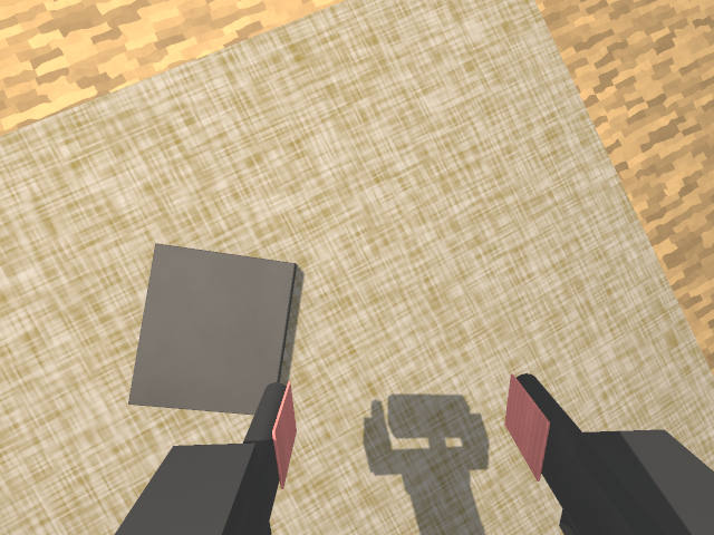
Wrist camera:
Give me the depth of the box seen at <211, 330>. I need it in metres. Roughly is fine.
About 0.26 metres
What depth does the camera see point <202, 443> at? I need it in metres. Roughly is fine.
About 0.28 metres
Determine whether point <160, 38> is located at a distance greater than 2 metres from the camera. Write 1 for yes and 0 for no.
0
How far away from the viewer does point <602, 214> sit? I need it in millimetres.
About 338 millimetres
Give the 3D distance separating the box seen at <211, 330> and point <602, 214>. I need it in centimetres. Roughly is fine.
About 41 centimetres
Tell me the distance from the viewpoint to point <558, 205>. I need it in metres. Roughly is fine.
About 0.33 metres
